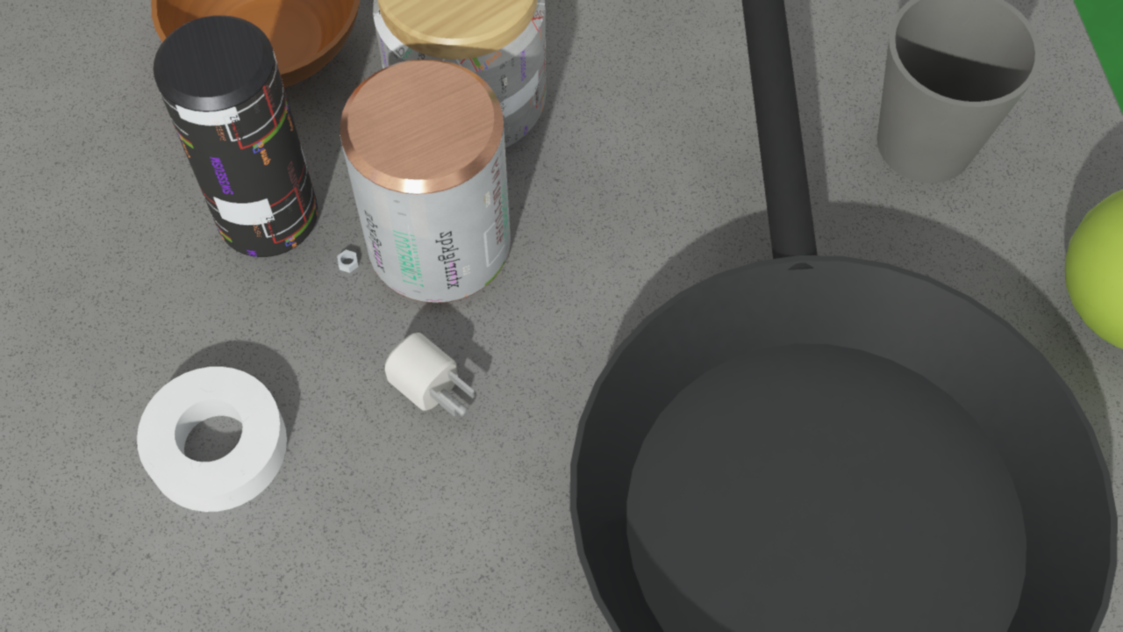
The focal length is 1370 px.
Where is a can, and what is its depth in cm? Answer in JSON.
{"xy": [238, 132], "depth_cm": 61.1}
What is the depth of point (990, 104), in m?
0.65
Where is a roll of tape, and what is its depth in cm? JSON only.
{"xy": [200, 405], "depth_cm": 65.3}
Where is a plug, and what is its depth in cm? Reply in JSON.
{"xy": [425, 375], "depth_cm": 64.4}
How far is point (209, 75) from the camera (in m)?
0.60
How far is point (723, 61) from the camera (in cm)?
76.9
